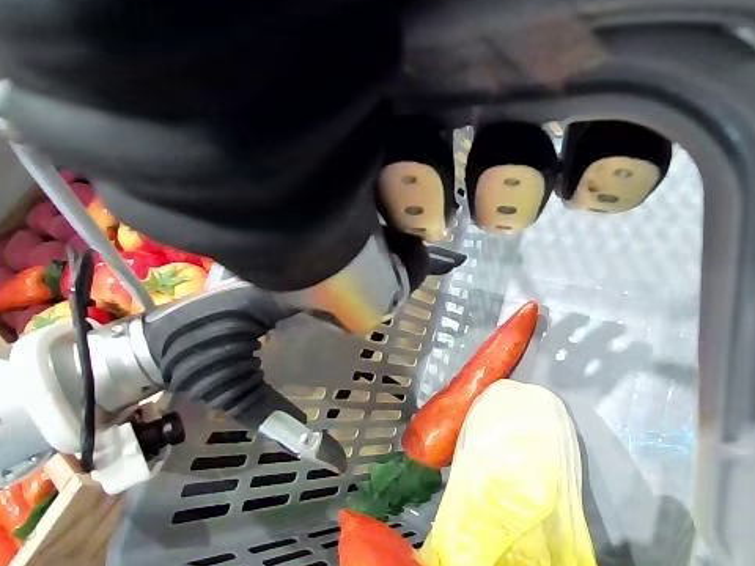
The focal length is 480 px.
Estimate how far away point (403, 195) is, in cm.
9.1
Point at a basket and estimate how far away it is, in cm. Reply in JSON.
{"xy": [232, 525], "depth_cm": 28.4}
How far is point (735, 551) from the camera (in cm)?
11.0
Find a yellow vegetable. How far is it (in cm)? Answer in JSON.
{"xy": [515, 549], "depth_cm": 25.3}
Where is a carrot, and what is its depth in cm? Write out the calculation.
Pixel: (431, 433)
Edge pixels: (417, 461), (520, 307)
Size in the image = sqrt((520 - 417)**2 + (461 - 307)**2) = 185 px
Physical size ~ 13.9 cm
Distance = focal length * physical size / size in the image = 480 * 13.9 / 185 = 36.1 cm
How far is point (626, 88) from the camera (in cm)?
6.0
